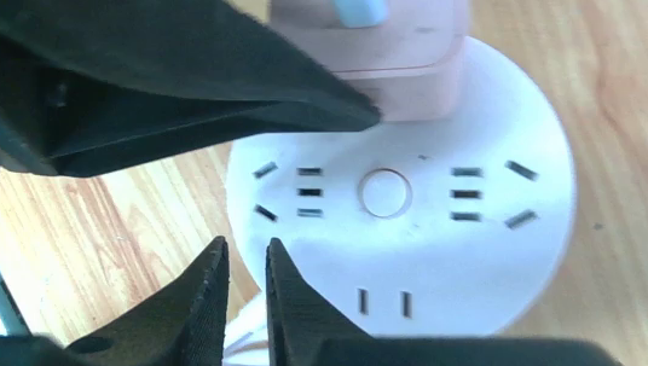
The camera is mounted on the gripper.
The distance from the camera to the surface at (583, 170) exceeds that to the surface at (190, 347) by 0.108m.
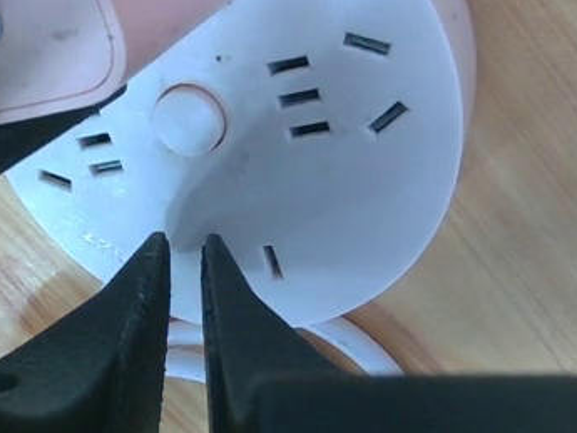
The distance from the camera to the surface at (134, 268) exceeds that to the surface at (112, 343) by 0.030m.
